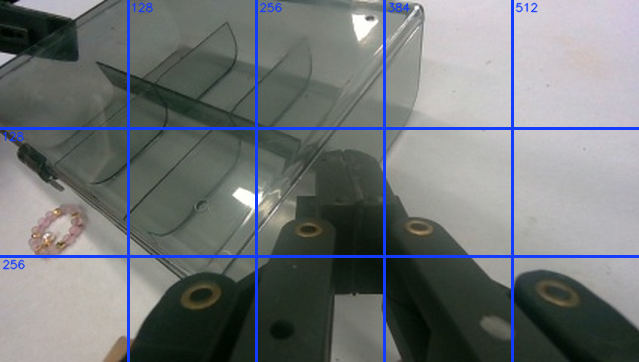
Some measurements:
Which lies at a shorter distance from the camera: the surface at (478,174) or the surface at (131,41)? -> The surface at (478,174)
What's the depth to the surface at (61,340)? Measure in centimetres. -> 12.6 cm
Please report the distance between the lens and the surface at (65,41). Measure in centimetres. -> 17.9 cm
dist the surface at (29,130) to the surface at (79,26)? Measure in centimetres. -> 6.4 cm
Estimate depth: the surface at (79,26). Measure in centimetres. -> 18.3 cm
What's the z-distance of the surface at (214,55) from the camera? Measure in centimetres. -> 21.6 cm
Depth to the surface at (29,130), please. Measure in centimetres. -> 18.0 cm
